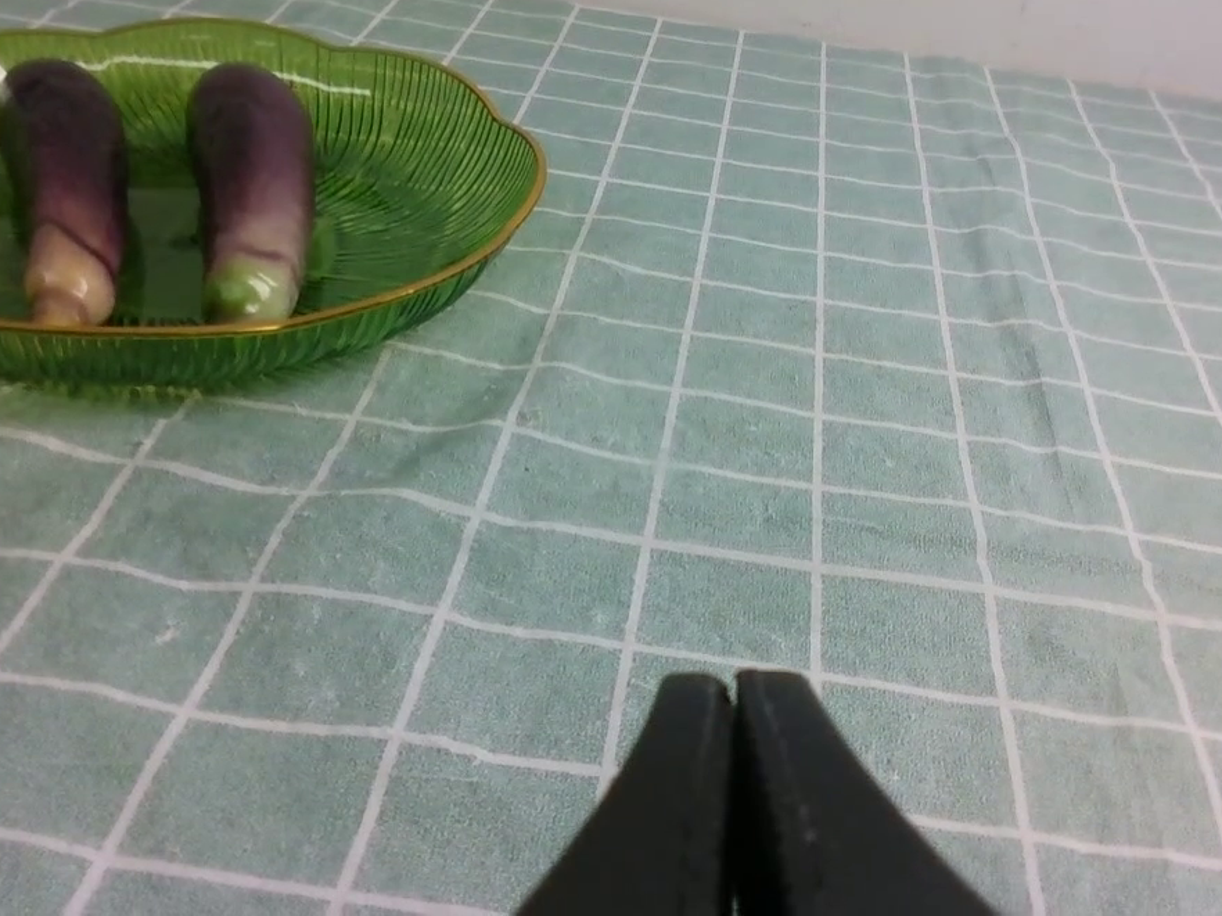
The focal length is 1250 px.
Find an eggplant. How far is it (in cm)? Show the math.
Position in the image: (251, 137)
Opposite edges: (198, 193), (313, 190)
Size in pixels = √((313 − 198)² + (193 − 190)²) = 115 px
Real size ≈ 3.7 cm
Distance from the camera = focal length × real size / size in pixels = 1250 × 3.7 / 115 = 40.2 cm
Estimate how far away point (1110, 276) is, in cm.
53.8
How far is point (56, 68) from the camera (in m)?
0.460
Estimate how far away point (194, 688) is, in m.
0.291
